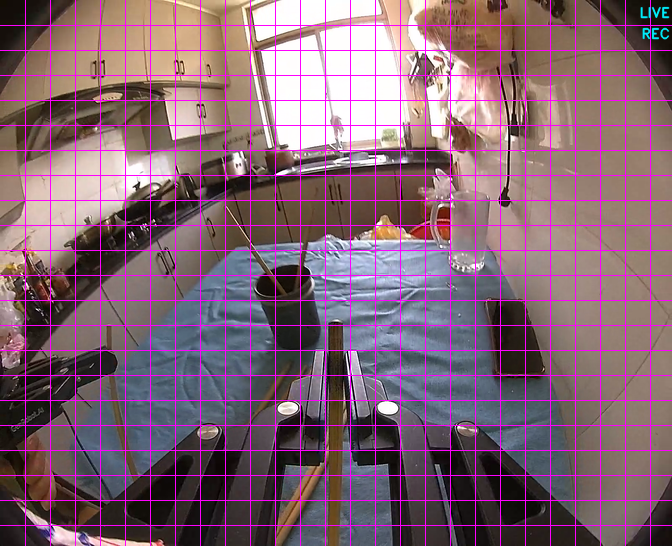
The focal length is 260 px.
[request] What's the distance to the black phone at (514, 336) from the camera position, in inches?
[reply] 11.9
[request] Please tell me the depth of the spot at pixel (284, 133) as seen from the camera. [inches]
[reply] 75.2
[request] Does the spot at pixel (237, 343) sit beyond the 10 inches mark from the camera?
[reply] Yes
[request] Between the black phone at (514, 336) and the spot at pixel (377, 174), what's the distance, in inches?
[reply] 51.3
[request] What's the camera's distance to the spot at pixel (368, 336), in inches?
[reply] 14.8
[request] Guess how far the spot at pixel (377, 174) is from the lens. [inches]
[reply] 54.1
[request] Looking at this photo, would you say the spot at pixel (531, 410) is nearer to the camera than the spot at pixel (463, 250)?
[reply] Yes
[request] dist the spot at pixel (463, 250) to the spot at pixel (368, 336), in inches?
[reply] 10.7
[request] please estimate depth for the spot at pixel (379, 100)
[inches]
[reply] 62.3
